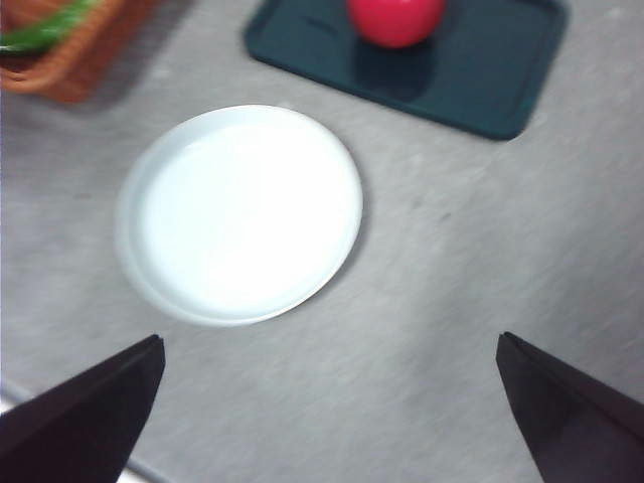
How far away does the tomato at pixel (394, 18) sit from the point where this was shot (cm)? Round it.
36 centimeters

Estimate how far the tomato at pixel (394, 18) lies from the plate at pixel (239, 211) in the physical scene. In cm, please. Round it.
20 centimeters

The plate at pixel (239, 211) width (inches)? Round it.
8 inches

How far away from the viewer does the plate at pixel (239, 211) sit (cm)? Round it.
36 centimeters

